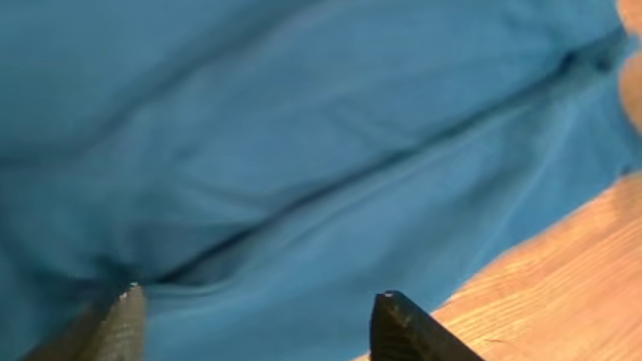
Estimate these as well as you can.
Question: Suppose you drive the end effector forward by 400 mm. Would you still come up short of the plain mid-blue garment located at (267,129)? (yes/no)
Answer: no

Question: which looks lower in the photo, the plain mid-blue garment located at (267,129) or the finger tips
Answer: the finger tips

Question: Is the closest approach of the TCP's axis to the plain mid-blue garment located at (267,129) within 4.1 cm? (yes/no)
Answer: no

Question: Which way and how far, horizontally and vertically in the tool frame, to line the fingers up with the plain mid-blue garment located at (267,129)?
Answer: 4 mm right, then 51 mm down

